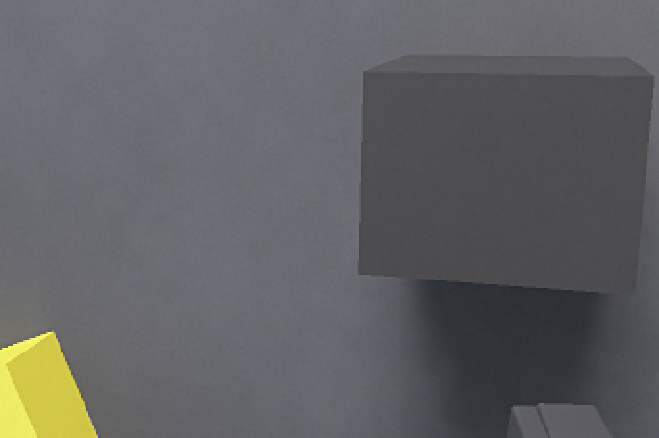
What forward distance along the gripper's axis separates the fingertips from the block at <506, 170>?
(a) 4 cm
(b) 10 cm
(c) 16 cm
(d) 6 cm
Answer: (b)
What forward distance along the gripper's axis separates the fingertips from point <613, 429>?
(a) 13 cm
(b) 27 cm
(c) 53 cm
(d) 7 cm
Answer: (a)
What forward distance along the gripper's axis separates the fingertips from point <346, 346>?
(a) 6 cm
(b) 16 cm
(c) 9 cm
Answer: (b)
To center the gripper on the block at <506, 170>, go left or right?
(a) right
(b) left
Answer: (a)
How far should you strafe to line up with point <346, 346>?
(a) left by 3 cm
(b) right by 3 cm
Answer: (b)
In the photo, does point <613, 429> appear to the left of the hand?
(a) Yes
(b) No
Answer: (b)
